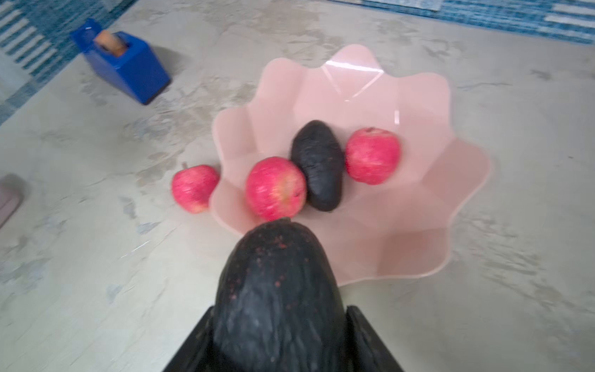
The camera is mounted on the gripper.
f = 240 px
> Looking at this photo, is the spot at pixel [402, 111] farther from the camera than the spot at pixel [456, 170]?
Options: Yes | No
Yes
> Looking at this photo, is the spot at pixel [101, 288] farther from the camera than the spot at pixel [258, 297]?
Options: No | Yes
Yes
> Looking at this photo, is the spot at pixel [252, 46] farther from the camera than the spot at pixel [336, 331]?
Options: No | Yes
Yes
> How far does the spot at pixel [461, 241] lie from the point of view of this shot?
Options: 145 millimetres | 84 millimetres | 248 millimetres | 49 millimetres
248 millimetres
> what is distance between the spot at pixel [252, 46] and the spot at pixel [336, 331]
Options: 431 millimetres | 790 millimetres
431 millimetres
> What's the spatial distance between the spot at pixel [258, 297] and the spot at pixel [101, 288]?
Options: 521 millimetres | 976 millimetres | 278 millimetres
278 millimetres
